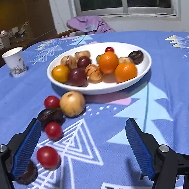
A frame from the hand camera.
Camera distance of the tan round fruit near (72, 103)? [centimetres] Approx. 23.1 centimetres
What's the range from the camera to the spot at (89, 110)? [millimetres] Approx. 255 millimetres
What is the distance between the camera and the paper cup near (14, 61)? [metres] Approx. 0.381 metres
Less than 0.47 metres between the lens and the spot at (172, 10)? No
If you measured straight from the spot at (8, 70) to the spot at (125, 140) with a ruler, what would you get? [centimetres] Approx. 48.7 centimetres
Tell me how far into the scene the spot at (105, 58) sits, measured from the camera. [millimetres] Approx. 275 millimetres
